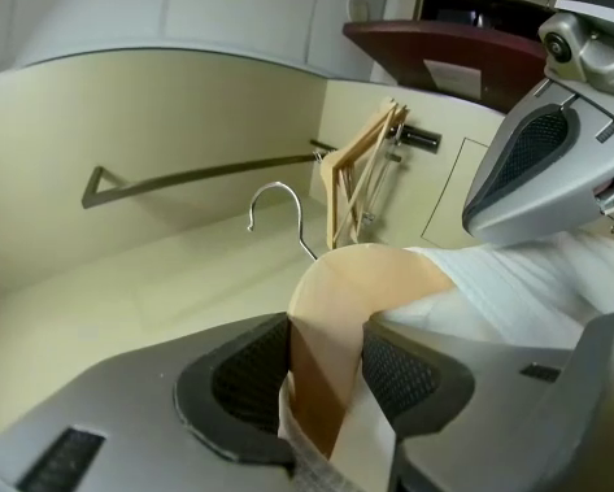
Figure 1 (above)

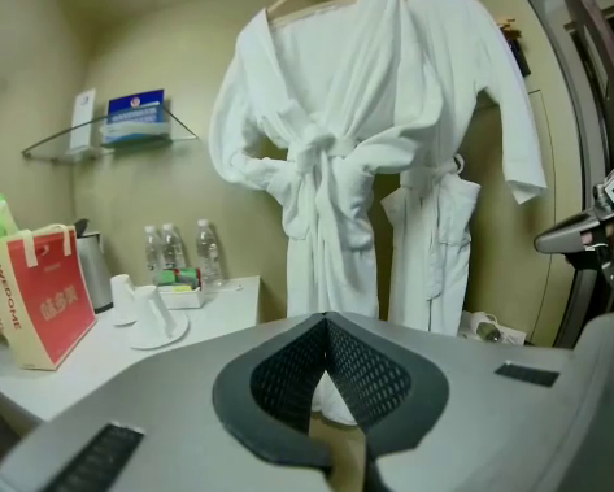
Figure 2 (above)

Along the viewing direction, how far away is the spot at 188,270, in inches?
19.6 inches
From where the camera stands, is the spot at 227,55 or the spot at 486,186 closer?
the spot at 227,55
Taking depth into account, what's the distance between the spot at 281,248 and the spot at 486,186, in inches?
34.6 inches
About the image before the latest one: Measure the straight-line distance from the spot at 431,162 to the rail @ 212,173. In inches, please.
25.6 inches
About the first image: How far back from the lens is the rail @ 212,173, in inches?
16.4 inches
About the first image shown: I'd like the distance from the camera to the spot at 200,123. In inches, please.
18.6 inches
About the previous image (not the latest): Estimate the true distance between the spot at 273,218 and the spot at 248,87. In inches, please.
19.3 inches
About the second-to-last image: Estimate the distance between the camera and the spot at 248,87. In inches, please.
18.8 inches
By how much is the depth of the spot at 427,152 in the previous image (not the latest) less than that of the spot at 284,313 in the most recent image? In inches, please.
8.5 inches
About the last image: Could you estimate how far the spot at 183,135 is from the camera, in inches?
21.4 inches
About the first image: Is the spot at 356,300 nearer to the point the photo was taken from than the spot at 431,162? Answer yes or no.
yes
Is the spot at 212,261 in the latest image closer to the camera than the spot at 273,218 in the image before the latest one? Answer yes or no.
yes
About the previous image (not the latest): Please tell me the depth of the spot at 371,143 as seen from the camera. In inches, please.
19.0 inches
